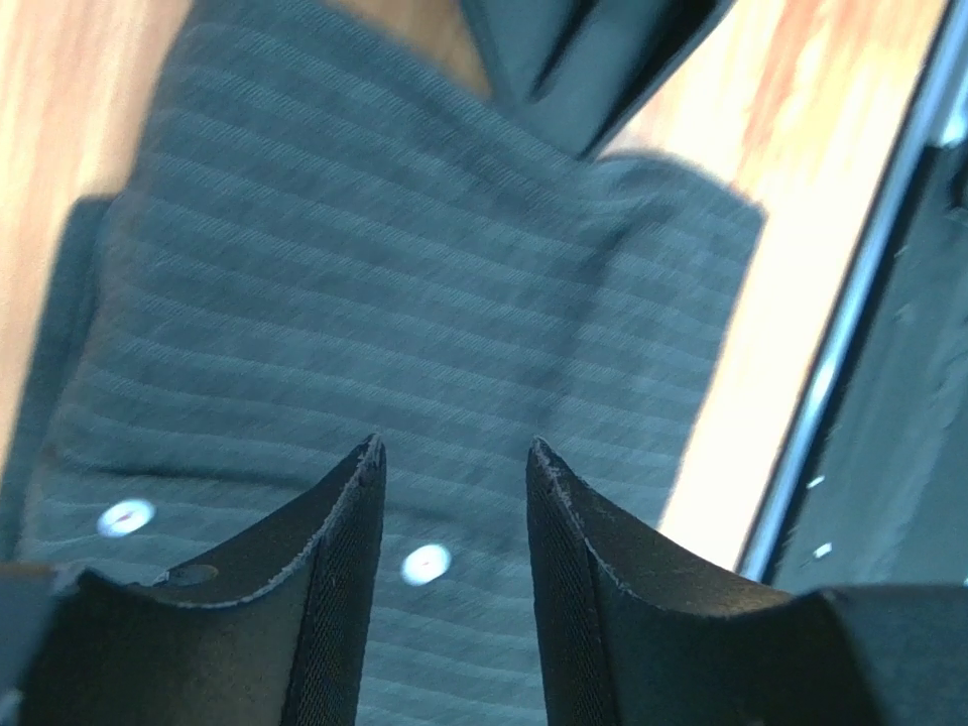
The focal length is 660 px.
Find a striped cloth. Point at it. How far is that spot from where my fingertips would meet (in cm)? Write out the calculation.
Where the fingertips would meet: at (454, 452), depth ≈ 14.9 cm
Striped cloth: at (410, 273), depth ≈ 21.1 cm
Ahead = object depth − fingertip depth = 21.1 − 14.9 = 6.2 cm
Right of the fingertips ≈ -1.4 cm
Down from the fingertips ≈ -5.0 cm
Straight-line distance = √(ahead² + right² + down²) = √(6.2² + (-1.4)² + (-5.0)²) = 8.1 cm
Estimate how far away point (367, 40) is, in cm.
19.9
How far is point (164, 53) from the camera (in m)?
0.20
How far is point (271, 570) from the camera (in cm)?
7.5
